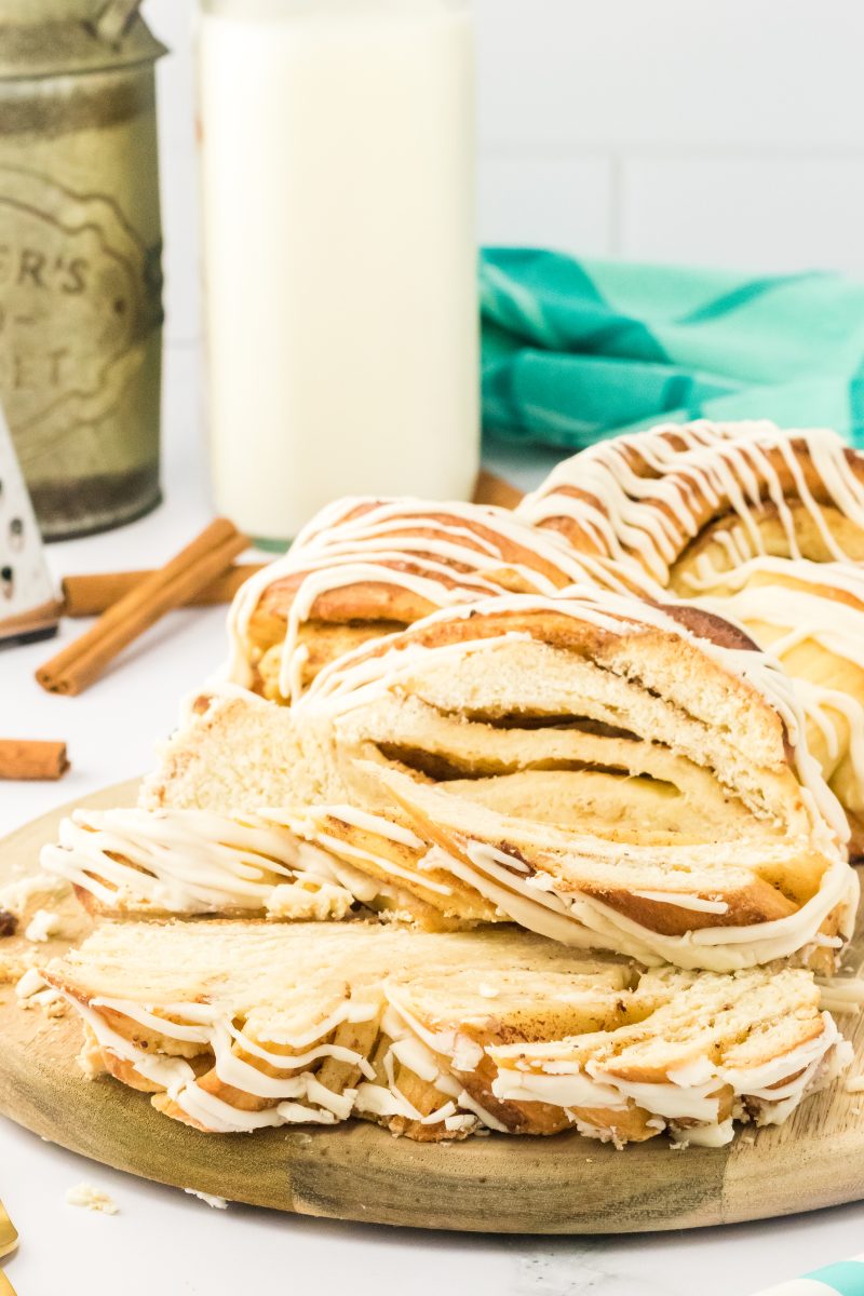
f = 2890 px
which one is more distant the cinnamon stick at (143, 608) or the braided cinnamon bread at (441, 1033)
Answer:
cinnamon stick
